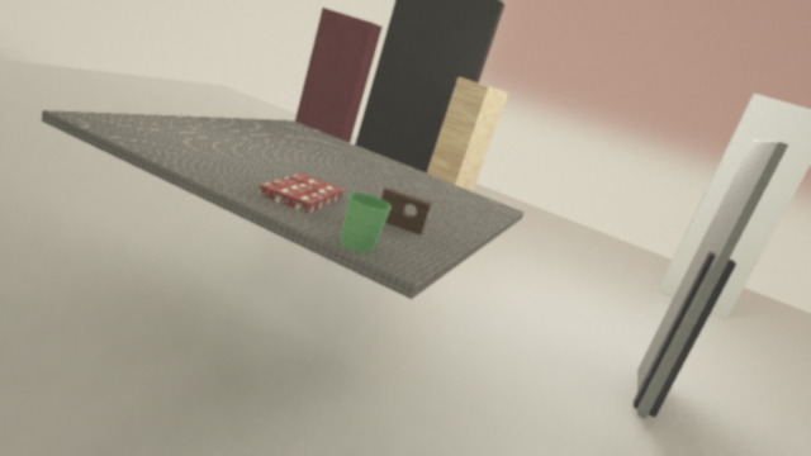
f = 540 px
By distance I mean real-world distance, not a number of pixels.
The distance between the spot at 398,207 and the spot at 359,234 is 25.8 cm.
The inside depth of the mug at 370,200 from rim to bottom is 9.7 cm.
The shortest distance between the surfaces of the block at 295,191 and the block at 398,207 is 11.8 cm.
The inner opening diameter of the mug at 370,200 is 8.4 cm.
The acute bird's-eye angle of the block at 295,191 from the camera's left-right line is 76°.
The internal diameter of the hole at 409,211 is 3.3 cm.
